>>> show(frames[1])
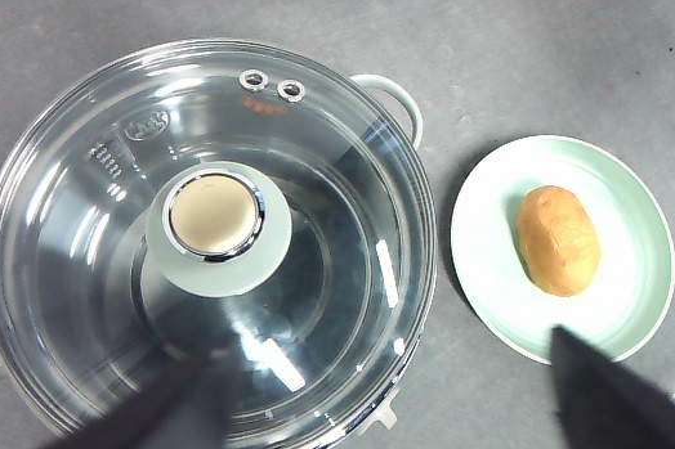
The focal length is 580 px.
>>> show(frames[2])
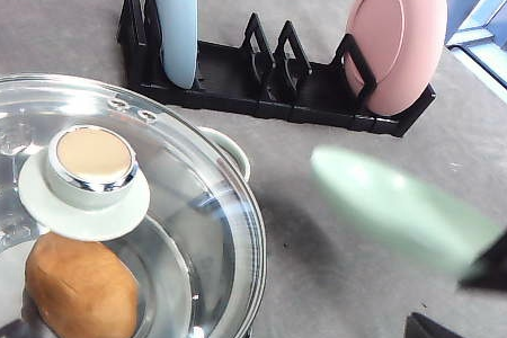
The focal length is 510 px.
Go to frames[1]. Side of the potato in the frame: right.
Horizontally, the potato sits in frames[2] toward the left.
